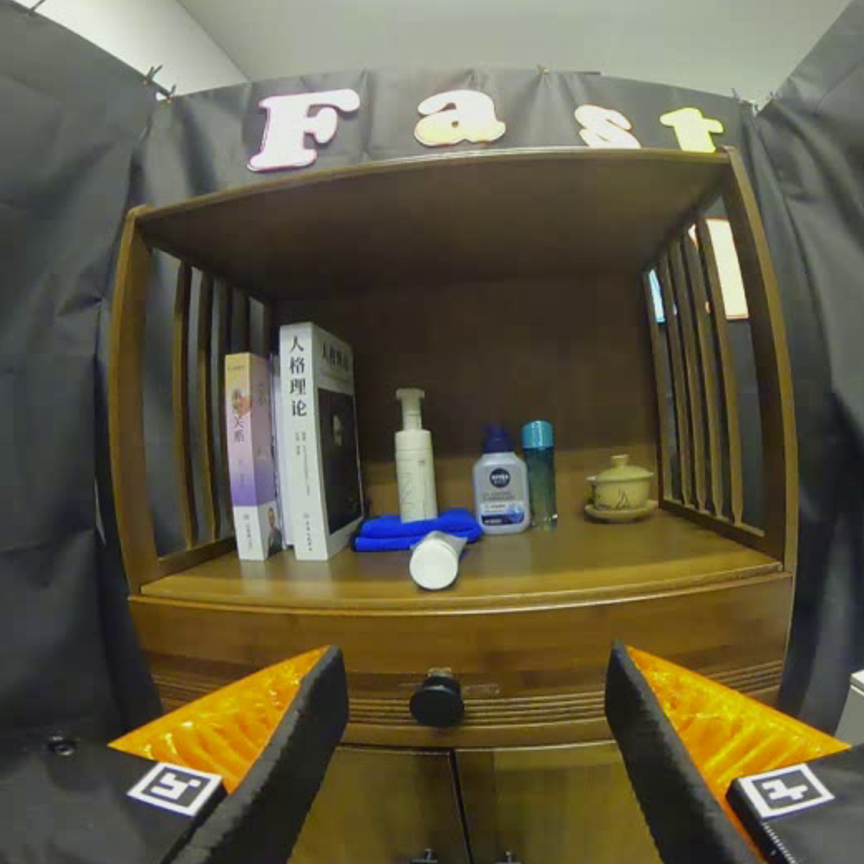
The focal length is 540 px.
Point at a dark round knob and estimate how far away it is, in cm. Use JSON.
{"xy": [436, 698], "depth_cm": 33.4}
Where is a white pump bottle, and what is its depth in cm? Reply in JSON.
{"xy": [415, 441], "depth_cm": 63.5}
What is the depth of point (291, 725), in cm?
9.5
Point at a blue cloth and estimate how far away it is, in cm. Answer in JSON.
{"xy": [385, 533], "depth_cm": 56.5}
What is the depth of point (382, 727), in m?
0.364
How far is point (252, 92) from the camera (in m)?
1.151
